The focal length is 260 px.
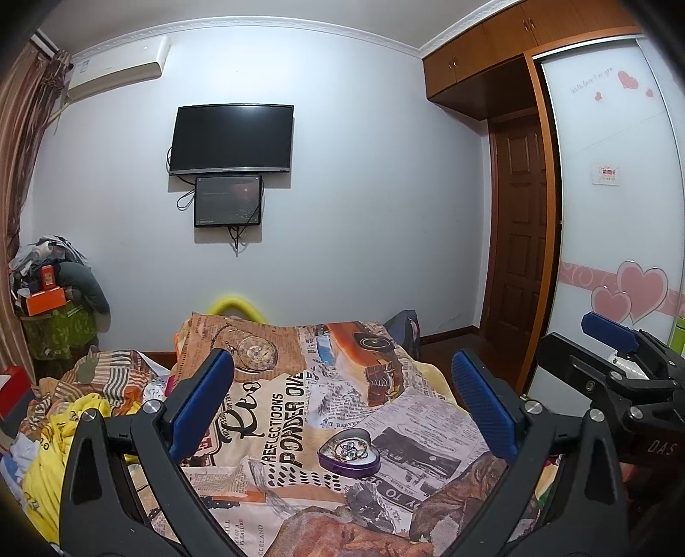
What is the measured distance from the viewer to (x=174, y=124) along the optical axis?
1.167 meters

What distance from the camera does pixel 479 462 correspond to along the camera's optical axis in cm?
31.9

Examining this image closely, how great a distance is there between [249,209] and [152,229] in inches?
24.82

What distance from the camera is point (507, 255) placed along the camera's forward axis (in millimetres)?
1900

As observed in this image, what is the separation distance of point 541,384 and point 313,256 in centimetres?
155.3

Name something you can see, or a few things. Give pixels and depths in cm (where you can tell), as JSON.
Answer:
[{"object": "newspaper-print bedspread", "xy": [278, 411], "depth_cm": 48.2}, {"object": "door", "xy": [520, 240], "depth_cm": 175.0}, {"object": "orange box", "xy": [45, 300]}, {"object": "TV", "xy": [233, 139], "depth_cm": 127.0}, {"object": "purple heart-shaped tin", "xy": [349, 453], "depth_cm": 37.0}, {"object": "wardrobe", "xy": [621, 214]}]

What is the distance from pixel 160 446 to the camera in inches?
1.91

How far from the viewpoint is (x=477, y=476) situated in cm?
29.0

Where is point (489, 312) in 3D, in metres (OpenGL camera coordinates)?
(1.318, -0.323, -2.112)

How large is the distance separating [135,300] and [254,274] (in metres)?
0.832

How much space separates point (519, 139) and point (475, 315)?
5.475 ft

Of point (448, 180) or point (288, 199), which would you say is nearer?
point (288, 199)

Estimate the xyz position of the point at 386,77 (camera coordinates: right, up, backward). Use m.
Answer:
(0.326, 1.511, -1.563)

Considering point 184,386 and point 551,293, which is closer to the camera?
point 184,386

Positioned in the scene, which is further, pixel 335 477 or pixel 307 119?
pixel 307 119

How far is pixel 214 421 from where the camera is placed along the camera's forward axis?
42.0 cm

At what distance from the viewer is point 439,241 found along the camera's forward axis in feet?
6.482

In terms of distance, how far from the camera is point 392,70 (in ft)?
5.144
